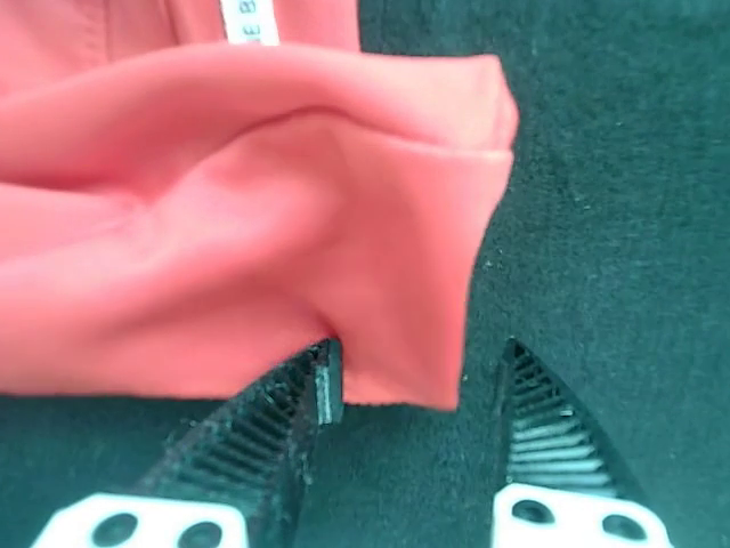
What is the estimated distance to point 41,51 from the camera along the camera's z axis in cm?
11.8

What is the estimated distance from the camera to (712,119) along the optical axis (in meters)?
0.13

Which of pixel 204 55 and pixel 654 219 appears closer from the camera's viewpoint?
pixel 204 55

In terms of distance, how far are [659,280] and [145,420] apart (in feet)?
0.50

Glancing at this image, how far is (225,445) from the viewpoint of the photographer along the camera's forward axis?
0.300 ft

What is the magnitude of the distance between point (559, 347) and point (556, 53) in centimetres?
7.8

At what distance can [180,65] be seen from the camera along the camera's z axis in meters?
0.10

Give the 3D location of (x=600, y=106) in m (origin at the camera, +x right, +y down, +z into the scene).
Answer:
(0.059, -0.039, 0.127)

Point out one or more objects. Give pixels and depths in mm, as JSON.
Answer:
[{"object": "white label", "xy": [252, 21], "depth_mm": 113}]

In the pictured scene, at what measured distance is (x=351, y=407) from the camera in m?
0.15

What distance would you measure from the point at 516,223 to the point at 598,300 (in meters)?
0.03

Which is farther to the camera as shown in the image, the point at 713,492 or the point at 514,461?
the point at 713,492

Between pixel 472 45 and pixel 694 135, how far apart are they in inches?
2.35

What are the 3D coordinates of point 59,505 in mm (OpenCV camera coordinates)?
(-95, 76, 165)

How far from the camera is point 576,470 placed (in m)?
0.09

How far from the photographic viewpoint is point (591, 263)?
0.457 ft

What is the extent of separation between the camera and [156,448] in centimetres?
15.8
